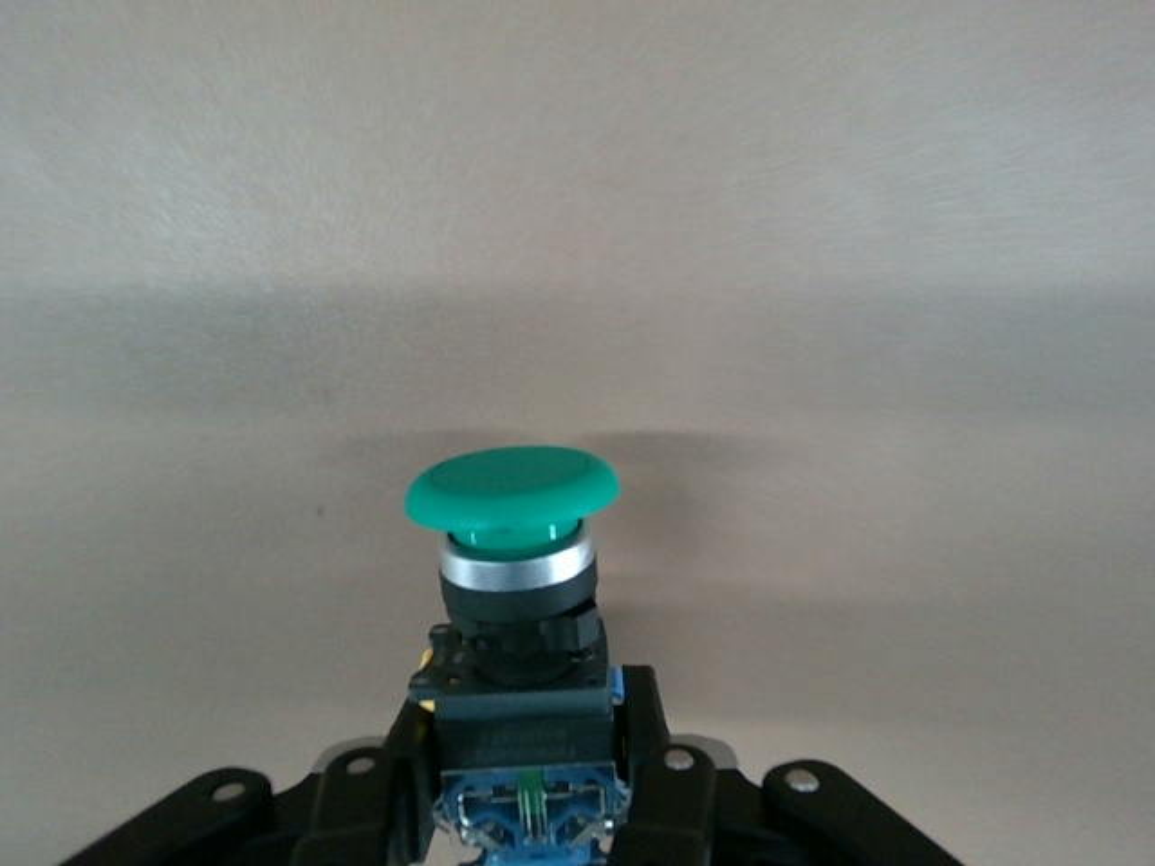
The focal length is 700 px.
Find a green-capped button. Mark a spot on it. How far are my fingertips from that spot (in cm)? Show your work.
Where the fingertips would meet: at (539, 705), depth ≈ 16.4 cm
Green-capped button: at (502, 500), depth ≈ 12.9 cm
Ahead = object depth − fingertip depth = 12.9 − 16.4 = -3.5 cm
Right of the fingertips ≈ -0.5 cm
Down from the fingertips ≈ -5.1 cm
Total distance = √(ahead² + right² + down²) = √((-3.5)² + (-0.5)² + (-5.1)²) = 6.2 cm
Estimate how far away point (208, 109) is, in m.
0.165
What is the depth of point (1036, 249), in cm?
16.2
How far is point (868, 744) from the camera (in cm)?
19.6
